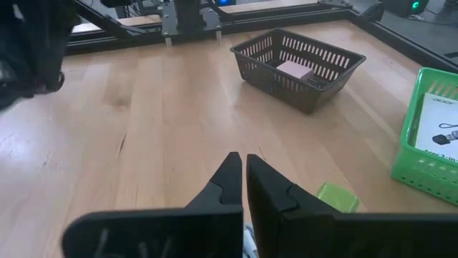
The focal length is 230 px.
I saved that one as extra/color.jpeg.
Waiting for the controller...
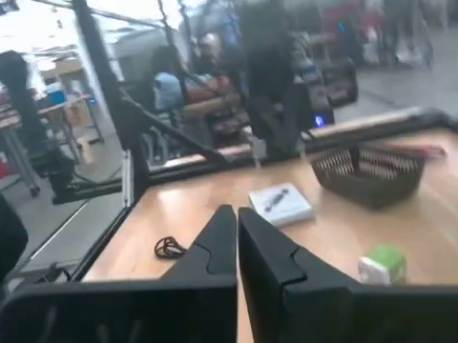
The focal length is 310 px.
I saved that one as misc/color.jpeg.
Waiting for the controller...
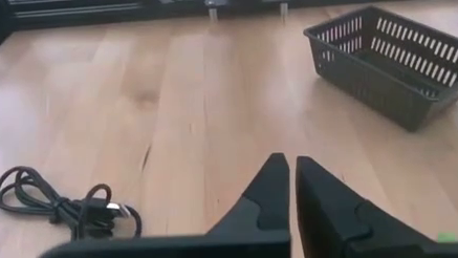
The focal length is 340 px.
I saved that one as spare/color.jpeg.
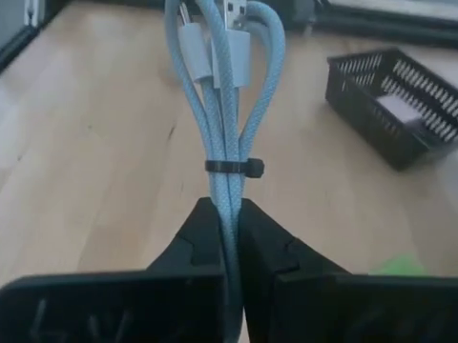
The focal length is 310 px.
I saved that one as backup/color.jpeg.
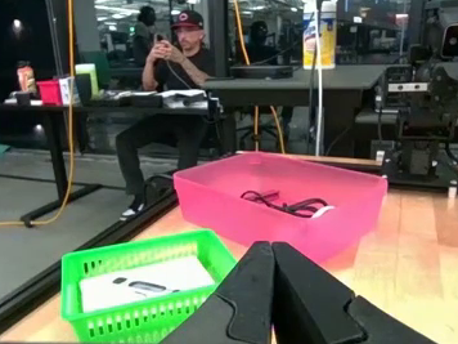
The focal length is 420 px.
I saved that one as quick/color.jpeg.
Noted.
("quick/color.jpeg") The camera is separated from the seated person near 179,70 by 267.9 cm.
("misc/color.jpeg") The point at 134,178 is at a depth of 78.6 cm.
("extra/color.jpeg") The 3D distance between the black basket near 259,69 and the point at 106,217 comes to 31.2 cm.
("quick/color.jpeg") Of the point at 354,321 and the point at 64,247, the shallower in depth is the point at 354,321.
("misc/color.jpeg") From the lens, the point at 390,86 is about 382.8 cm away.
